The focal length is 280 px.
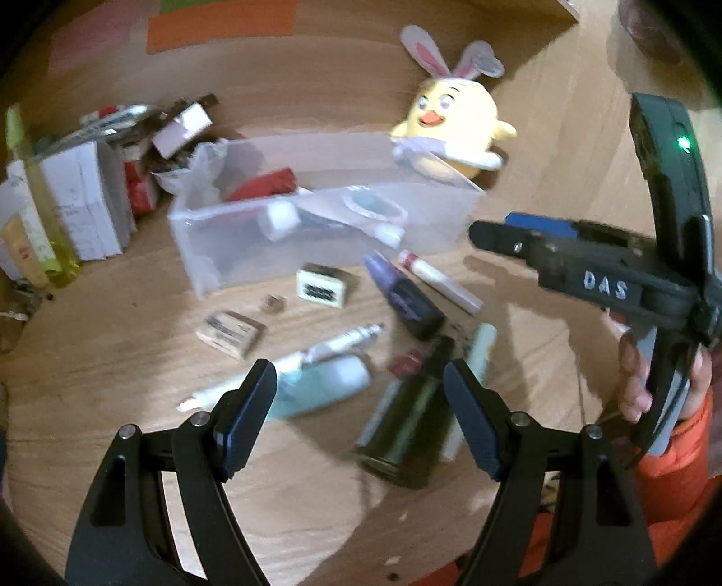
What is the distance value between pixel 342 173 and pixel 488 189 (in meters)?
0.271

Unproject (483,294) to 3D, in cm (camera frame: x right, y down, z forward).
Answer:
(11.5, 0.4, 24.3)

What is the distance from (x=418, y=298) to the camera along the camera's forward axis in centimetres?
19.3

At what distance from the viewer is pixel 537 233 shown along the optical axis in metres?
0.124

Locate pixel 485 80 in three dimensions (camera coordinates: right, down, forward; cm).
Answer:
(21.8, -36.8, 34.4)

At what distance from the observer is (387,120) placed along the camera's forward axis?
41.8 cm

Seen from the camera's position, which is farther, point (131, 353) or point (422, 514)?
point (131, 353)

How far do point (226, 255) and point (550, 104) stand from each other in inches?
17.97

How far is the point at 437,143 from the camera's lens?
1.069 ft

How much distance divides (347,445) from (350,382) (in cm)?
3.9

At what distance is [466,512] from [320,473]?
0.089 metres

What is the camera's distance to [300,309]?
205 mm

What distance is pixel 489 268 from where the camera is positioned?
0.894ft

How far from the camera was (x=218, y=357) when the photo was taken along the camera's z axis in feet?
0.546

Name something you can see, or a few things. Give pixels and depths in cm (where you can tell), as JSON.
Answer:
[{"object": "tan wooden stamp block", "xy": [230, 331], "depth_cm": 17.0}, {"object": "purple-and-black marker-shaped tube", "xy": [403, 299], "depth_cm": 19.5}, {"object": "light wooden desk", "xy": [113, 360]}, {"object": "dark green bottle", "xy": [406, 428], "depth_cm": 11.6}, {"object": "thin white pen", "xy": [289, 365], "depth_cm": 16.2}, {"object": "pale blue oval tube", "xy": [323, 390], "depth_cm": 15.1}]

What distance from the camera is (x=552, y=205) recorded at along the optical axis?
1.081ft

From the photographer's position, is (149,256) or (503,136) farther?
(503,136)

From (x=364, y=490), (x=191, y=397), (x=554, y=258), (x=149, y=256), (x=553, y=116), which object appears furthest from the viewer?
(x=553, y=116)
